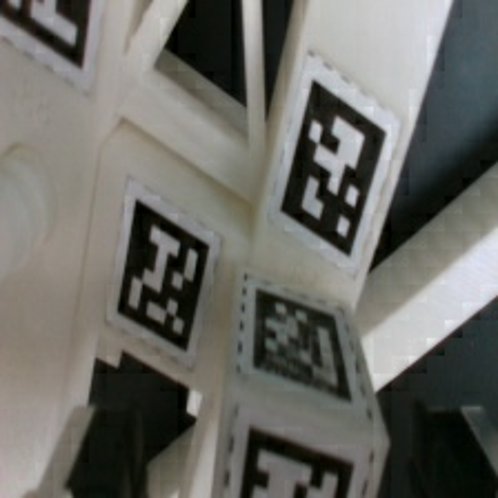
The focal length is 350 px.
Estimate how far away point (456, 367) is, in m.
0.217
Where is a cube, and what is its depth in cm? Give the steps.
Pixel: (301, 416)
Edges: (228, 383), (373, 402)
Span in pixels = sqrt((373 - 228)^2 + (402 - 383)^2) = 146 px
Real span: about 3.0 cm
Depth = focal length * real span / span in pixels = 350 * 3.0 / 146 = 7.2 cm
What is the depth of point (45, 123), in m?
0.087
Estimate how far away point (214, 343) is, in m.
0.100
